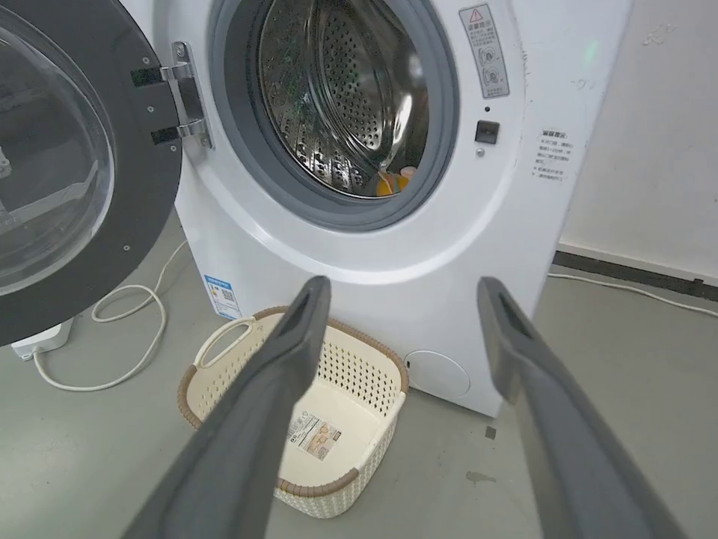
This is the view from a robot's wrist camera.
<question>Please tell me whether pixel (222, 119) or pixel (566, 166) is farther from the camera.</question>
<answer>pixel (222, 119)</answer>
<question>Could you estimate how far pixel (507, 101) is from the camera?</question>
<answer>0.346 m</answer>
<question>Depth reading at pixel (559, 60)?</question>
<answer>0.293 m</answer>
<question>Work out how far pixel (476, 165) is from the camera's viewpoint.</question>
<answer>0.397 m</answer>
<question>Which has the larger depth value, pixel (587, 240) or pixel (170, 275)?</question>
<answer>pixel (170, 275)</answer>
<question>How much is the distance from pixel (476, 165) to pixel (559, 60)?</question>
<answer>0.129 m</answer>
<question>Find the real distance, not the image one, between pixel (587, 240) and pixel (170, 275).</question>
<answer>1.110 m</answer>
